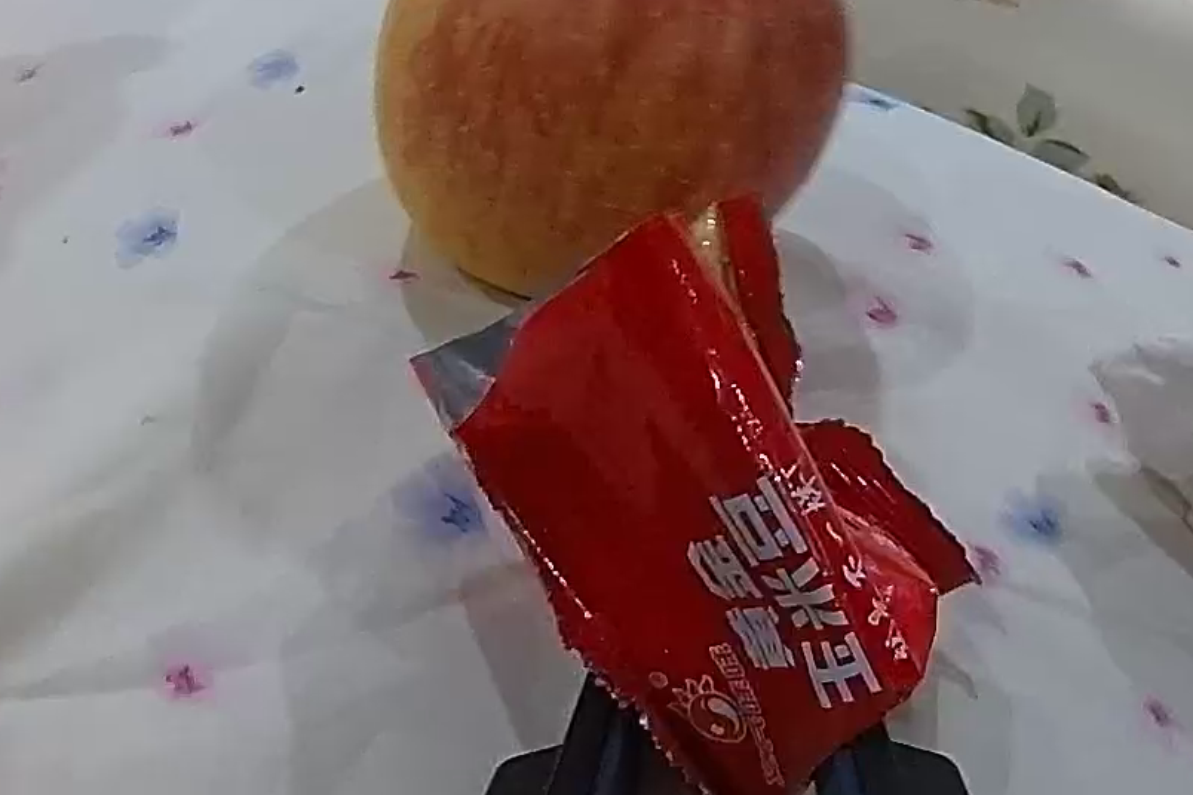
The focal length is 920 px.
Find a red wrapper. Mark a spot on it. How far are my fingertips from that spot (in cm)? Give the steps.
Where the fingertips would meet: at (716, 687), depth ≈ 13.1 cm
Red wrapper: at (748, 588), depth ≈ 9.2 cm
Forward = object depth − fingertip depth = 9.2 − 13.1 = -3.9 cm
Right of the fingertips ≈ 0.3 cm
Down from the fingertips ≈ -2.1 cm
Straight-line distance = √(forward² + right² + down²) = √((-3.9)² + 0.3² + (-2.1)²) = 4.4 cm
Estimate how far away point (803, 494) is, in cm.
8.9
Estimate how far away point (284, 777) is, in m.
0.108
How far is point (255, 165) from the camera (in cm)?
18.6
